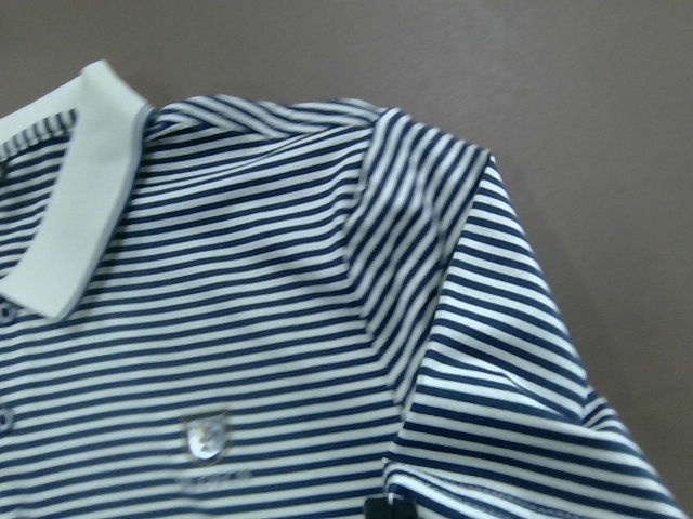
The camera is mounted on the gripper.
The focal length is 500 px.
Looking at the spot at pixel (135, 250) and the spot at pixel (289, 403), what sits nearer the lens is the spot at pixel (289, 403).
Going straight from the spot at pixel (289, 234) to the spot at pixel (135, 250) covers 7.8 cm.
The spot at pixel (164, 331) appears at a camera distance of 22.6 cm.
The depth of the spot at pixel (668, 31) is 20.6 cm.
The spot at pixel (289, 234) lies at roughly 21.8 cm from the camera.
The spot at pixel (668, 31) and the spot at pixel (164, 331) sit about 25.1 cm from each other.
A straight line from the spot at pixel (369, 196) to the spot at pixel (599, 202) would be 9.1 cm long.
